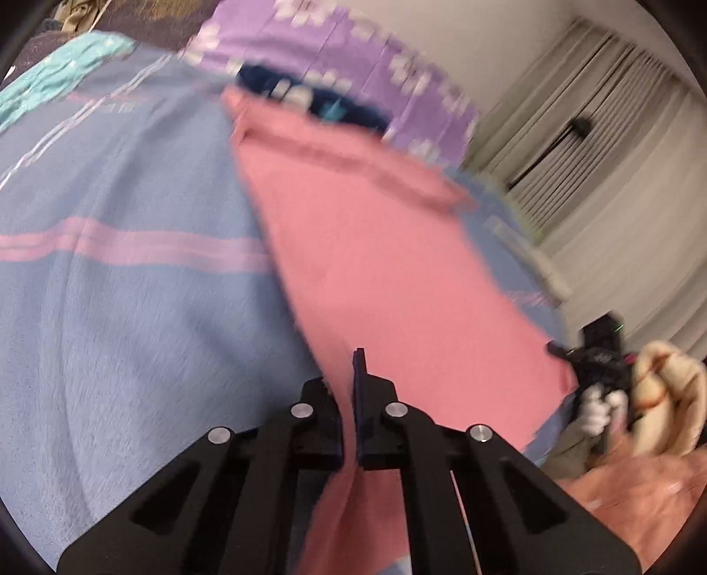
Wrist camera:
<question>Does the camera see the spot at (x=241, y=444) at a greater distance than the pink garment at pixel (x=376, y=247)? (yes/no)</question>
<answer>no</answer>
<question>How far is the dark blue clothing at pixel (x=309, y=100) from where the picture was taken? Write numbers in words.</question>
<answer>forty-four centimetres</answer>
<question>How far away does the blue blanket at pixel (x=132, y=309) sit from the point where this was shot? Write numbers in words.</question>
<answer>ten centimetres</answer>
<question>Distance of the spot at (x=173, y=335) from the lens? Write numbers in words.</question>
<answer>eleven centimetres</answer>
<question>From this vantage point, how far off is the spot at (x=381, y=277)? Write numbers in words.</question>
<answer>twenty-two centimetres</answer>
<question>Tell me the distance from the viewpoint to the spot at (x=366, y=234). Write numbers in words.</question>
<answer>twenty-five centimetres</answer>
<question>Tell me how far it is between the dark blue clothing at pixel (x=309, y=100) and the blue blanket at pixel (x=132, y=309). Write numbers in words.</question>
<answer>fifty-two centimetres</answer>
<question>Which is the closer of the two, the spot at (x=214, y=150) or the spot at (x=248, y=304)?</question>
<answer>the spot at (x=248, y=304)</answer>
